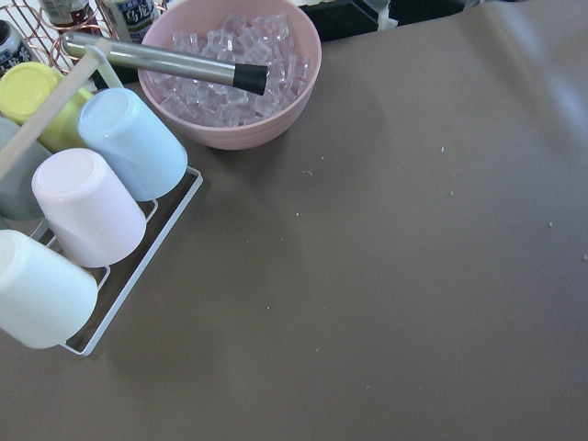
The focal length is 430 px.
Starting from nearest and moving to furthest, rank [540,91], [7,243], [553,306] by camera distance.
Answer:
[7,243]
[553,306]
[540,91]

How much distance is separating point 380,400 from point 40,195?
350mm

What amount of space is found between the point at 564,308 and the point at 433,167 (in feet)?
0.677

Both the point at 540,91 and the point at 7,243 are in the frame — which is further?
the point at 540,91

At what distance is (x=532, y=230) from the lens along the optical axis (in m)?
0.482

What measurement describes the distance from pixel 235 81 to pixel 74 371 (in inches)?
13.49

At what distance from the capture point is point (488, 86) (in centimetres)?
56.2

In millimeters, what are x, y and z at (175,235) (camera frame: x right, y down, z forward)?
(-136, 14, 486)

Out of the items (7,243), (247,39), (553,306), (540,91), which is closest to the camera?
(7,243)

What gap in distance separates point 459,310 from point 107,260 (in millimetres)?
350

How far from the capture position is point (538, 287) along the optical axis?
45.6 centimetres

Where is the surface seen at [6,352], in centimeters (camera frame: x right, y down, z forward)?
(-29.6, 13.3, 43.8)

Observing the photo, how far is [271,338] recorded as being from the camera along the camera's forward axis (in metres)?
0.440

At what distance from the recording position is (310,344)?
43.7cm

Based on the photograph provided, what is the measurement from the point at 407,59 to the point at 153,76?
33.3cm

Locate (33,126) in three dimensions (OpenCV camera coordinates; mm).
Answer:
(-204, -76, 333)

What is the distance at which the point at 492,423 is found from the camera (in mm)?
405

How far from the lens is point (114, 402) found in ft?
1.371

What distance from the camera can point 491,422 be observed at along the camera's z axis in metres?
0.406

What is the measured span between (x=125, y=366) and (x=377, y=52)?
498 mm

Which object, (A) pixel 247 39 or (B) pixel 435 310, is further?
(A) pixel 247 39

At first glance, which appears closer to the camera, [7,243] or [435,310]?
[7,243]

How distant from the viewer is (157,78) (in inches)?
19.01
